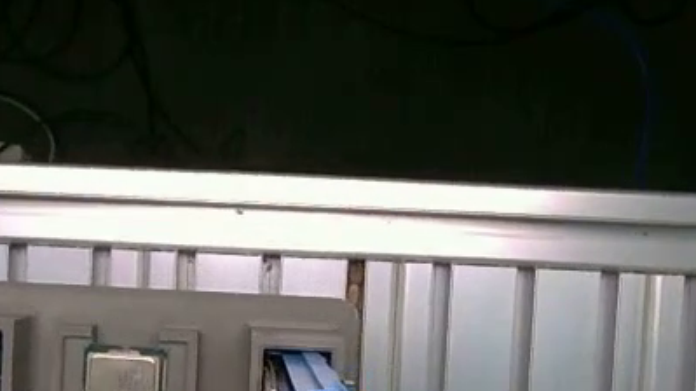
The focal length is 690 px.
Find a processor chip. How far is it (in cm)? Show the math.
Position in the image: (124, 377)
Edge pixels: (85, 386), (160, 390)
Apparent size = √((160 − 85)² + (390 − 386)²) = 75 px
True size ≈ 3.4 cm
Depth = focal length × true size / apparent size = 690 × 3.4 / 75 = 31.3 cm
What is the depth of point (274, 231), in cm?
32.4
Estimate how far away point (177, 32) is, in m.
1.150
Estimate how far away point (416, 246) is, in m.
0.324
